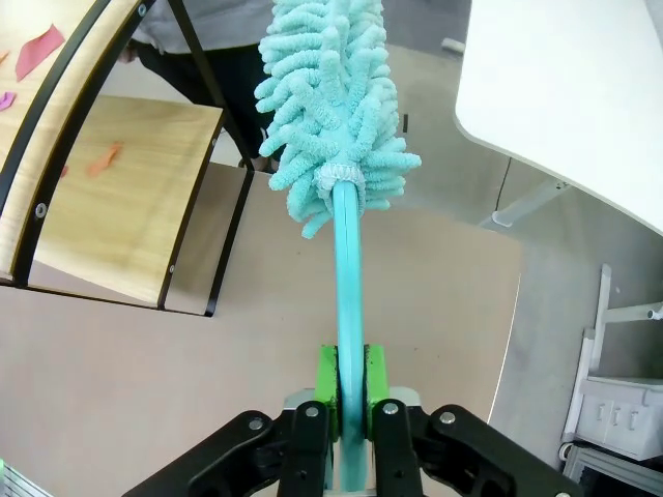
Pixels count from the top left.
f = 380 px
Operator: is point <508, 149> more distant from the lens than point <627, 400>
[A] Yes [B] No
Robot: [B] No
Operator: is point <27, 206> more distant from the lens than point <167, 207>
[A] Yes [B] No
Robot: [B] No
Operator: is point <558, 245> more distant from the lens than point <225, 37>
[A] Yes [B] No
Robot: [A] Yes
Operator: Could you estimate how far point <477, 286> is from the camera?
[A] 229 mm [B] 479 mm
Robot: [B] 479 mm
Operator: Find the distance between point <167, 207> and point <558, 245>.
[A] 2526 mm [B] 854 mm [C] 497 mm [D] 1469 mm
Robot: [D] 1469 mm
